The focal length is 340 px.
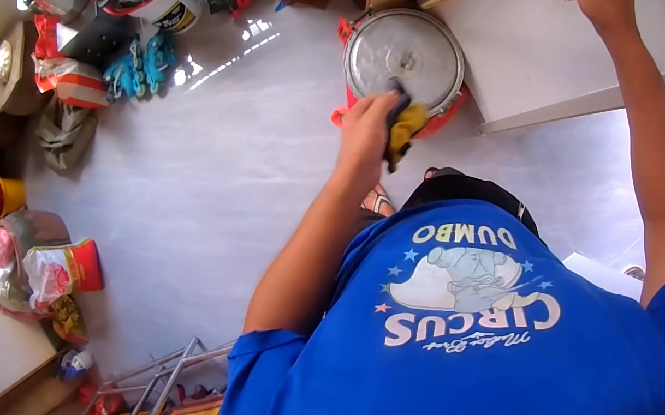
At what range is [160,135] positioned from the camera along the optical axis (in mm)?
1495

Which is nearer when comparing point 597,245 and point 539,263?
point 539,263

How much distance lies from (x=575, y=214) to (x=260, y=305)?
158.8cm

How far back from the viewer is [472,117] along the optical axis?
4.292 feet

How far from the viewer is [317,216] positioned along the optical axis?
40.1 cm

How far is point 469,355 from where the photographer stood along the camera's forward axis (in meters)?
0.208

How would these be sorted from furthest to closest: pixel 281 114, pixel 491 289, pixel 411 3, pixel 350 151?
pixel 281 114 > pixel 411 3 > pixel 350 151 > pixel 491 289

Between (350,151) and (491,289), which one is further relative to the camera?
(350,151)

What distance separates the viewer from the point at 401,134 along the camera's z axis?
44.2cm

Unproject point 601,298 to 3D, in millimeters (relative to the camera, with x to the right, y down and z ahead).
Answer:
(222, 86, 210)

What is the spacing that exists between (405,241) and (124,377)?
6.272 feet

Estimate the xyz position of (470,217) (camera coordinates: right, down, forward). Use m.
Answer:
(0.168, 0.015, 0.388)

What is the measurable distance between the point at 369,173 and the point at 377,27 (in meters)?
0.901

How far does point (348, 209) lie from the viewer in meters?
0.403

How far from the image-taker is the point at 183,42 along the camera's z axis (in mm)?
1315

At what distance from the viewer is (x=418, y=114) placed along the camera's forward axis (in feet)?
1.541

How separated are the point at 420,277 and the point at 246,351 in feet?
0.675

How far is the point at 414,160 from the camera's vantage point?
4.504 ft

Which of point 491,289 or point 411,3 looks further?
point 411,3

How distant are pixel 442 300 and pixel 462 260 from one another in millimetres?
58

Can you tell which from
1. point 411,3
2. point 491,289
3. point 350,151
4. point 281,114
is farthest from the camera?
point 281,114

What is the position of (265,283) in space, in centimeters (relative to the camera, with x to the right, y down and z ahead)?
(-8.5, 9.7, 41.2)

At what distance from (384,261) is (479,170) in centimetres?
114.0
